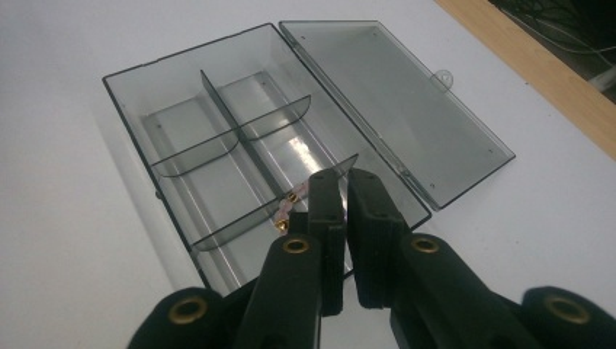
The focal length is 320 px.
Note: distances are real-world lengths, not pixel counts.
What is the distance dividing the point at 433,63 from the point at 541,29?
64.27 inches

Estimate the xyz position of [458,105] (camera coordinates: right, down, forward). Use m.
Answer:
(0.135, -0.061, 0.281)

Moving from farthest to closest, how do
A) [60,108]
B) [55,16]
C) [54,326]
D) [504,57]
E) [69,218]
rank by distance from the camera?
1. [504,57]
2. [55,16]
3. [60,108]
4. [69,218]
5. [54,326]

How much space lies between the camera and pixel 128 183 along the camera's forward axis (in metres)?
0.215

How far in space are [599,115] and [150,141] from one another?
421 mm

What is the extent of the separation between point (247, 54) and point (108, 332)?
0.676 feet

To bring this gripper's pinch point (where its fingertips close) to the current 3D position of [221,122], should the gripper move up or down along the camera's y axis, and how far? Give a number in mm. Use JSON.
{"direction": "up", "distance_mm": 46}

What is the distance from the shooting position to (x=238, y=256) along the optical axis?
199 mm

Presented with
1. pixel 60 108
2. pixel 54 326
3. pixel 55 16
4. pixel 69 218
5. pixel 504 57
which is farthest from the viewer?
pixel 504 57

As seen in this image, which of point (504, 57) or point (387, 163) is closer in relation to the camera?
point (387, 163)

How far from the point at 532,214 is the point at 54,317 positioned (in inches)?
12.73

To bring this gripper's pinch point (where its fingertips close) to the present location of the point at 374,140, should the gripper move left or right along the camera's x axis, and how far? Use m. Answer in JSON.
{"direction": "right", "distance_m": 0.033}

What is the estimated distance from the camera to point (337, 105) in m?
0.213

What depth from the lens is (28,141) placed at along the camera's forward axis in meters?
0.220

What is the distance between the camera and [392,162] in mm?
193

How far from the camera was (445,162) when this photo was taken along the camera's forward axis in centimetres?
25.2

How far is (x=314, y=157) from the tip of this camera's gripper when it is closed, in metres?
0.128

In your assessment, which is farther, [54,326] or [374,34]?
[374,34]

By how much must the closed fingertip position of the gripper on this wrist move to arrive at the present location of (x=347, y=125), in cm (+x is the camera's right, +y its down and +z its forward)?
(1.9, -3.9, 10.2)

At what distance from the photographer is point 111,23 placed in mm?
283

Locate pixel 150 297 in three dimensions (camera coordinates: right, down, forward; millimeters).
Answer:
(-92, 72, 184)

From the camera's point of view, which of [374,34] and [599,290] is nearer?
[599,290]

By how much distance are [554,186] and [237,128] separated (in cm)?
25.5

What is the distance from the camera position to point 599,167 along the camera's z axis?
10.57 inches

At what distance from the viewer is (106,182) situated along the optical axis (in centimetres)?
21.3

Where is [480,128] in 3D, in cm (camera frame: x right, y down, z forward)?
(14.9, -3.9, 27.1)

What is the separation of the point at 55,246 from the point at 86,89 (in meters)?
0.126
